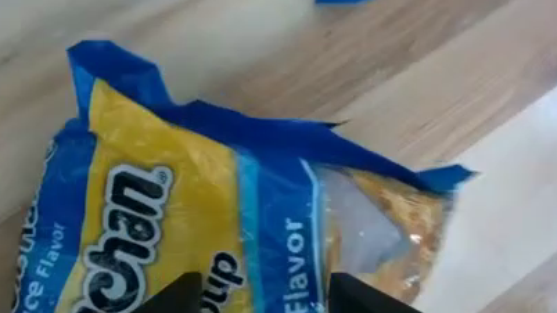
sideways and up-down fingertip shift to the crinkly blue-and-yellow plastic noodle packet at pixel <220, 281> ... Left: 1 centimetre, then up: 0 centimetres.
